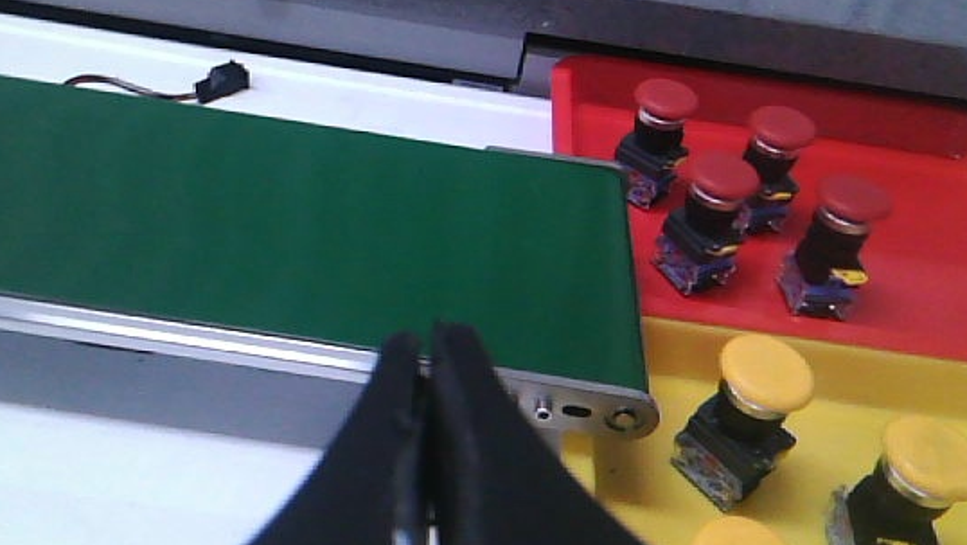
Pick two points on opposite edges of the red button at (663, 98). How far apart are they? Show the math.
Real span ≈ 3.6 cm
Edges: (635, 98), (696, 98)
Span in pixels = 696 - 635 = 61 px
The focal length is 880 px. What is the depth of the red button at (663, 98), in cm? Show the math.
Depth = focal length * real span / span in pixels = 880 * 3.6 / 61 = 51.9 cm
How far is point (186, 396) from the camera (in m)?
0.423
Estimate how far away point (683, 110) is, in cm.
52.1
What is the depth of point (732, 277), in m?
0.521
